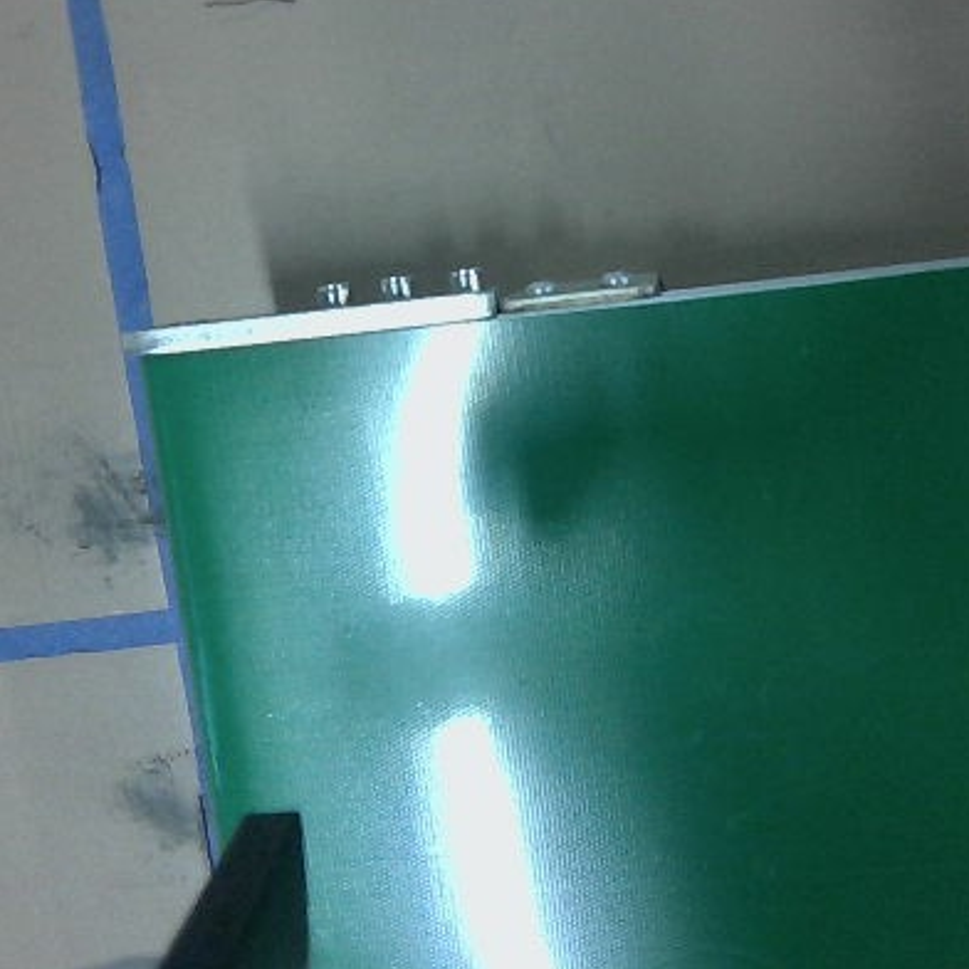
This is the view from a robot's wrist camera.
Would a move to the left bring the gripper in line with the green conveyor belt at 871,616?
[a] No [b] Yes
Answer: a
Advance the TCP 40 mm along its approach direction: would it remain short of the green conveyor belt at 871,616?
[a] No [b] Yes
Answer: b
